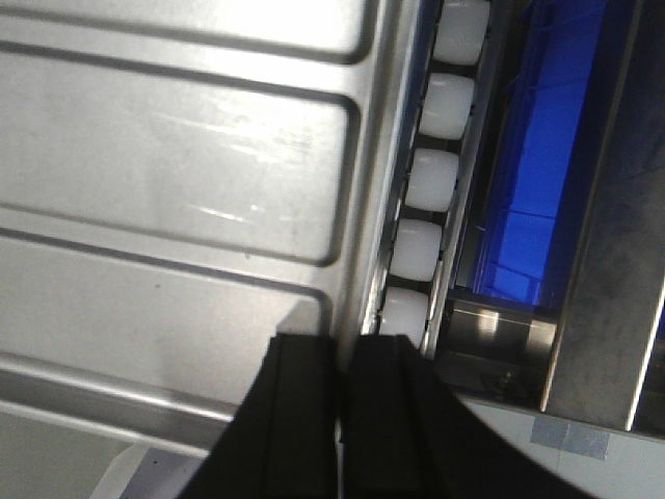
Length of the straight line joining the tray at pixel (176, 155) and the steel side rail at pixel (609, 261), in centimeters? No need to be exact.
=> 18 centimeters.
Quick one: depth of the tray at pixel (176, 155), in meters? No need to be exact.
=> 0.12 meters.
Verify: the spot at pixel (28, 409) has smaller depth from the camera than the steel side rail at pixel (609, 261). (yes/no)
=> Yes.
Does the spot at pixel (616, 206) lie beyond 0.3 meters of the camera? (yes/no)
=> No.
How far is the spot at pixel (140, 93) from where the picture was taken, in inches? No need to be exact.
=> 5 inches.
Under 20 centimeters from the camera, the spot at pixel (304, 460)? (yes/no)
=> Yes.
